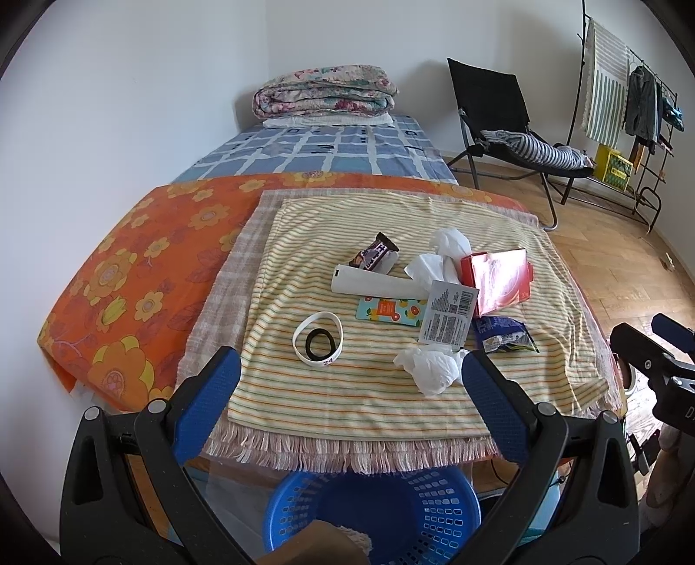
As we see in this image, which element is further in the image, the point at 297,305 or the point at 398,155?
the point at 398,155

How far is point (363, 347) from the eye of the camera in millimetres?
306

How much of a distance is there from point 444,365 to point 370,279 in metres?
0.155

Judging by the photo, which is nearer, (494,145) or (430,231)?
(430,231)

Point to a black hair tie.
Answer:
[318, 341]

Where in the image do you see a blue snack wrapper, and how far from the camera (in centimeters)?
(506, 337), 28.6 centimeters

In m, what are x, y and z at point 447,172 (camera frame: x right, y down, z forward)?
(0.312, -0.323, 0.767)

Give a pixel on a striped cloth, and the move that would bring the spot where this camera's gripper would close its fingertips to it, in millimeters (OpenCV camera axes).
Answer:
(348, 391), offset (0, 90, 137)

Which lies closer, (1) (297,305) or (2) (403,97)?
(1) (297,305)

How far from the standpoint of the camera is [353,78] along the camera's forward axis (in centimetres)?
103.0

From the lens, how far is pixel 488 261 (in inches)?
12.49

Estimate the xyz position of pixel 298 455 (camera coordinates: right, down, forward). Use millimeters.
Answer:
(-50, 179, 220)

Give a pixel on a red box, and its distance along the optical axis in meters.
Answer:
(500, 280), 0.322 meters

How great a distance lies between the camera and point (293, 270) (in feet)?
1.296

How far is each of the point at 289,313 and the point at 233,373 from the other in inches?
9.39

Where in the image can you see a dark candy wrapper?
(376, 254)

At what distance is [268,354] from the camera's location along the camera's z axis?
292 mm

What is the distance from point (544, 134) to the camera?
1385mm

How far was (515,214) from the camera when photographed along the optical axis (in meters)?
0.548

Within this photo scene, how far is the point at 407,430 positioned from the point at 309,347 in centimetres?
14.3

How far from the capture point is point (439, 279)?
31.1 cm

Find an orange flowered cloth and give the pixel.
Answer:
(130, 278)

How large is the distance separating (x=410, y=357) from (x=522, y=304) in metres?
0.226
